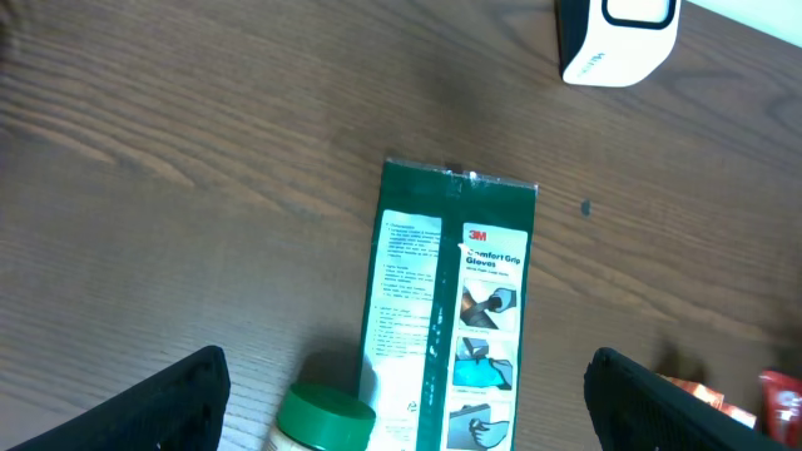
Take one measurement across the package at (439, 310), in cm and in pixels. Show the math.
Actual size ≈ 13.6 cm
Endpoints: (366, 303), (523, 319)
Size in the image = √((523 - 366)² + (319 - 303)²) = 158 px
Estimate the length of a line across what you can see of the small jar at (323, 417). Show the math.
Actual size ≈ 6.5 cm
Endpoints: (277, 417), (375, 417)
Size in the image = 375 - 277 = 98 px
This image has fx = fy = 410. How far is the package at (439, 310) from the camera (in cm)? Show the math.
Distance = focal length × actual size / size in the image = 410 × 13.6 / 158 = 35.3 cm
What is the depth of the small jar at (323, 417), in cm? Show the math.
Distance = focal length × actual size / size in the image = 410 × 6.5 / 98 = 27.2 cm
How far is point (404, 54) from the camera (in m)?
0.373
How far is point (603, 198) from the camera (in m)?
0.390
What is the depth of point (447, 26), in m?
0.386
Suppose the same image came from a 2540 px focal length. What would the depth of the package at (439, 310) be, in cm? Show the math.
Distance = focal length × actual size / size in the image = 2540 × 13.6 / 158 = 218.6 cm
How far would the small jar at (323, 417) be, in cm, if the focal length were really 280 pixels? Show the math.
Distance = focal length × actual size / size in the image = 280 × 6.5 / 98 = 18.6 cm
